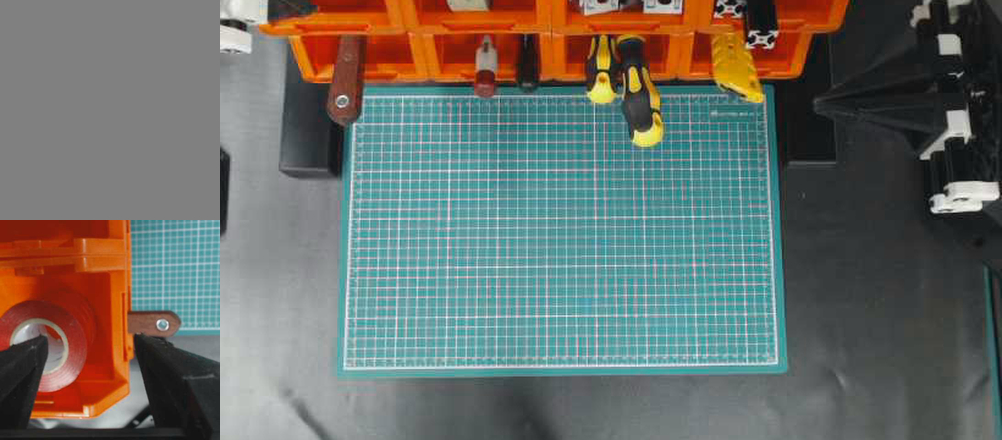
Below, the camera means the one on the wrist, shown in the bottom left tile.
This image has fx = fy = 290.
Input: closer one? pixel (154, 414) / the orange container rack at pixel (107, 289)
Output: pixel (154, 414)
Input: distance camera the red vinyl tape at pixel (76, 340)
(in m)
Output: about 0.179 m
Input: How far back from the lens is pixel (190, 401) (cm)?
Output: about 9.3 cm
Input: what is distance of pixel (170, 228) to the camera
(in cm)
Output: about 43.4 cm
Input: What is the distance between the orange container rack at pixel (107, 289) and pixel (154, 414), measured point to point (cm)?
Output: about 12.6 cm
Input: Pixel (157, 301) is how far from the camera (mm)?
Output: about 463 mm
